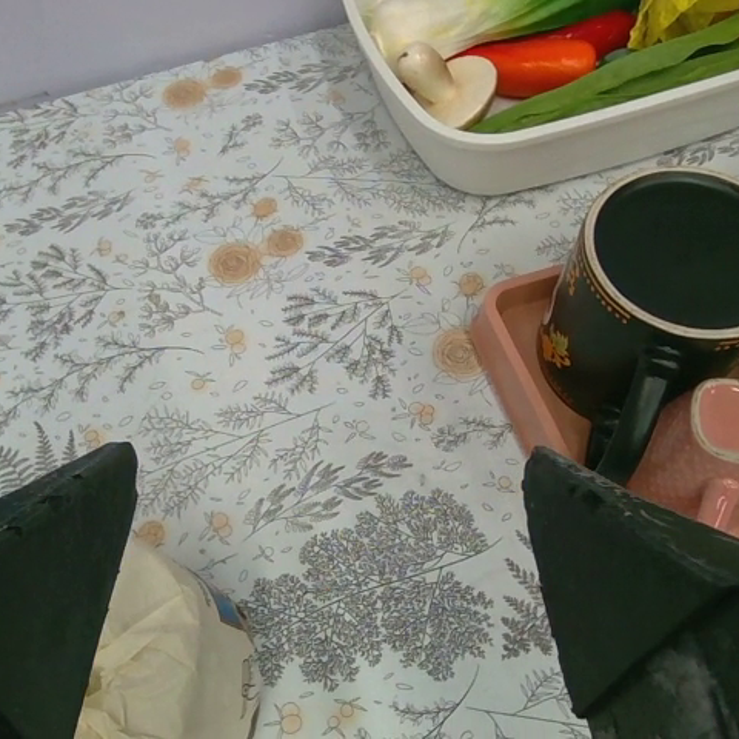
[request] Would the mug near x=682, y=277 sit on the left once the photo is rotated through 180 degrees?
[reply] yes
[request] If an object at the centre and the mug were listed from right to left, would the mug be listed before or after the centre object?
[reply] before
